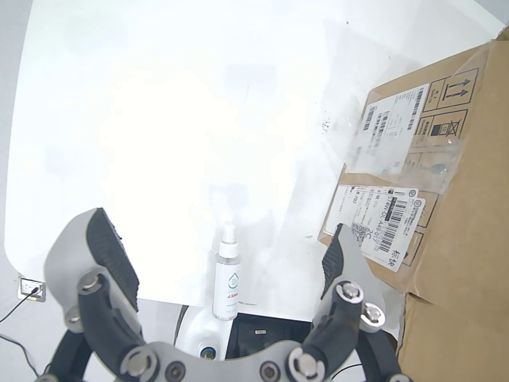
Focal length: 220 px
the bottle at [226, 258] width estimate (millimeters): 33
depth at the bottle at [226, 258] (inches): 12
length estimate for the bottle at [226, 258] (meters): 0.14
